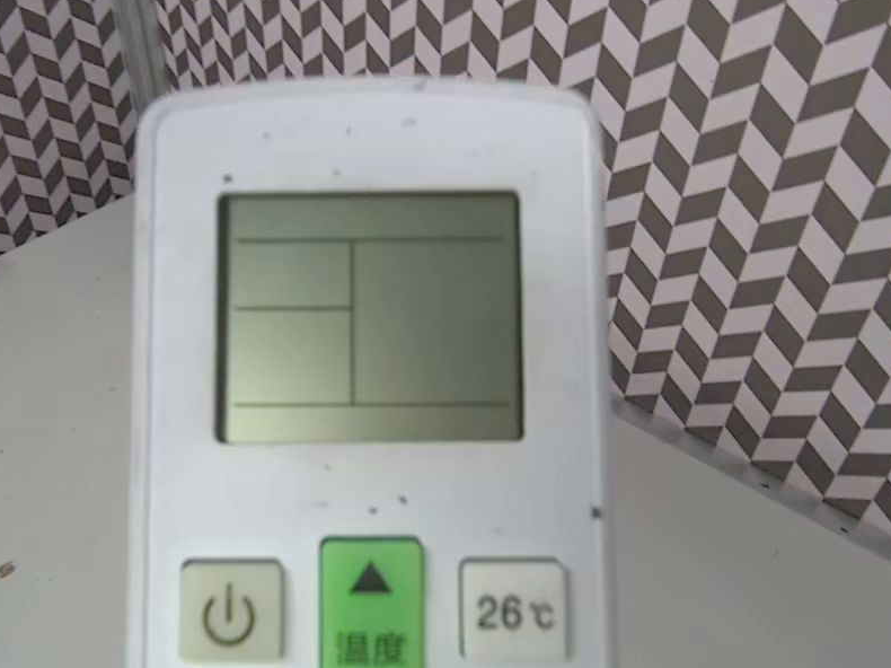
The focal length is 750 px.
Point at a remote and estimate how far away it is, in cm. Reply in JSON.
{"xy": [368, 432], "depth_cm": 8.5}
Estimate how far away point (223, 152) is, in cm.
9.0
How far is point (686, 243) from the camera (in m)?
0.476
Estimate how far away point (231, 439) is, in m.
0.086
